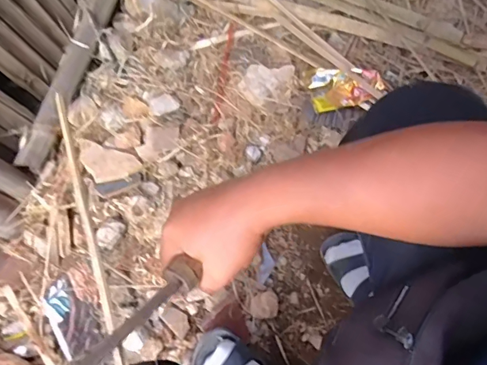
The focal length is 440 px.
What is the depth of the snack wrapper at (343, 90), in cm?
87.2
